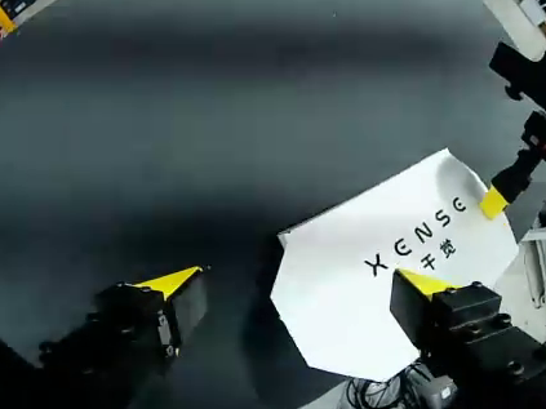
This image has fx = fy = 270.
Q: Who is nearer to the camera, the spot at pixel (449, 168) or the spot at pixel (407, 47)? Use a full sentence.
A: The spot at pixel (449, 168) and the spot at pixel (407, 47) differ in depth, and the closer of them is the spot at pixel (449, 168).
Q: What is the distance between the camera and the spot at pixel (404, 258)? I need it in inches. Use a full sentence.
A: The distance between the lens and the spot at pixel (404, 258) is 8.9 inches.
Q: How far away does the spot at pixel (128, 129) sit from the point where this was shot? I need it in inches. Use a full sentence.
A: Looking through the camera, the spot at pixel (128, 129) is about 10.0 inches away.
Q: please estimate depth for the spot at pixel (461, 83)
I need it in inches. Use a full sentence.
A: The spot at pixel (461, 83) lies at roughly 12.1 inches from the camera.
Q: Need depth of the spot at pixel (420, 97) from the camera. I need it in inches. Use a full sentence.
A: The spot at pixel (420, 97) appears at a camera distance of 11.6 inches.
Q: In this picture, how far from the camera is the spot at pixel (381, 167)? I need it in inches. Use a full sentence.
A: The distance from the camera to the spot at pixel (381, 167) comes out to 10.9 inches.
